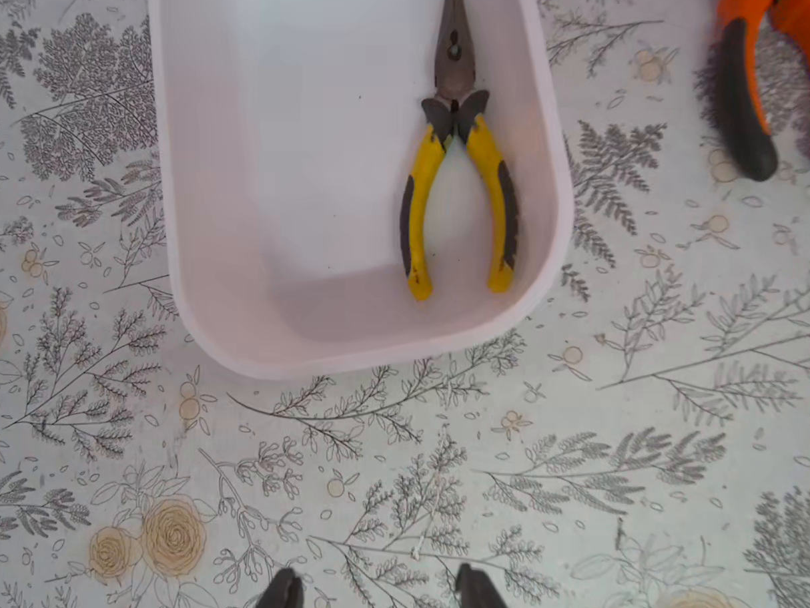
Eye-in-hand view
Q1. Quick sanity check: is the glossy white storage box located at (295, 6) closer than 600mm to the end effector tips?
A1. yes

